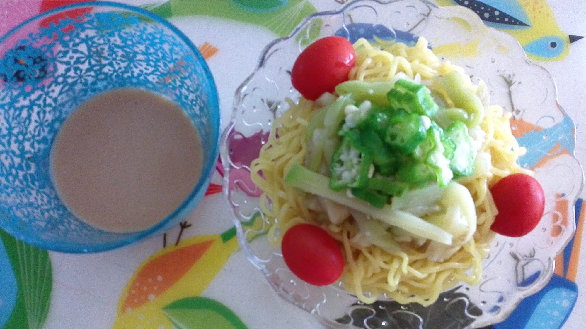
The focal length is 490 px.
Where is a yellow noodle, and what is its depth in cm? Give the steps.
Location: (375, 260)
Endpoints: (302, 98), (471, 283)
Span in the image = sqrt((471 - 302)**2 + (283 - 98)**2) = 251 px
True span ~ 13.8 cm
Distance = focal length * true span / span in the image = 490 * 13.8 / 251 = 26.9 cm
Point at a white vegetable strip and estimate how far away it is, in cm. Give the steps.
Location: (363, 206)
Endpoints: (287, 174), (451, 240)
Span in the image = sqrt((451 - 287)**2 + (240 - 174)**2) = 177 px
True span ~ 8.9 cm
Distance = focal length * true span / span in the image = 490 * 8.9 / 177 = 24.6 cm
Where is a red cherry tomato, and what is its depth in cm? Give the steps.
Location: (323, 66)
Endpoints: (297, 89), (349, 43)
Span in the image = sqrt((349 - 297)**2 + (89 - 43)**2) = 69 px
True span ~ 3.9 cm
Distance = focal length * true span / span in the image = 490 * 3.9 / 69 = 27.7 cm
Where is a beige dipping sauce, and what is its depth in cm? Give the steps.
Location: (125, 160)
Endpoints: (57, 189), (195, 130)
Span in the image = sqrt((195 - 57)**2 + (189 - 130)**2) = 150 px
True span ~ 9.6 cm
Distance = focal length * true span / span in the image = 490 * 9.6 / 150 = 31.4 cm
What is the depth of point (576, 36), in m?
0.33
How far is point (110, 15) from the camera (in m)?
0.29
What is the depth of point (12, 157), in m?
0.30
